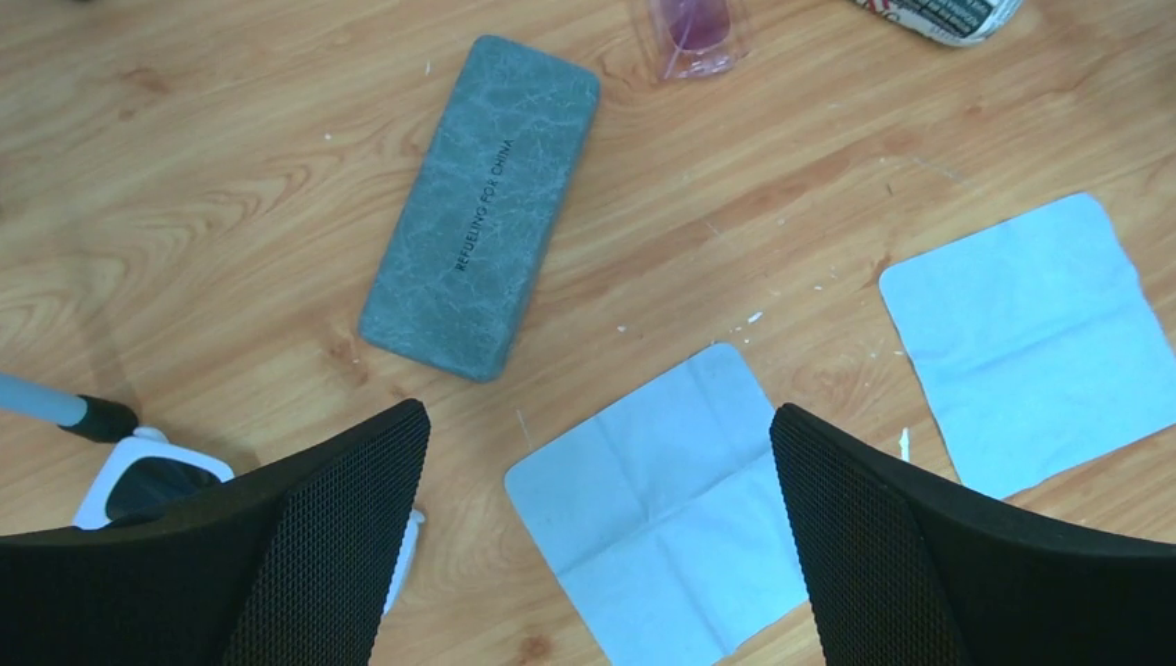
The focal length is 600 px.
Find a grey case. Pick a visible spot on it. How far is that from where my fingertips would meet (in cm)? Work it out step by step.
Where the fingertips would meet: pixel (595, 413), depth ~ 14.9 cm
Grey case: pixel (483, 206), depth ~ 27.7 cm
Forward = object depth - fingertip depth = 27.7 - 14.9 = 12.8 cm
Right of the fingertips ~ -5.3 cm
Down from the fingertips ~ -8.0 cm
Straight-line distance = sqrt(forward**2 + right**2 + down**2) = sqrt(12.8**2 + (-5.3)**2 + (-8.0)**2) = 16.0 cm
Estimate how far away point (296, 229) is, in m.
0.305
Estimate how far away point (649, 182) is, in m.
0.319
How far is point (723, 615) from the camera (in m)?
0.294
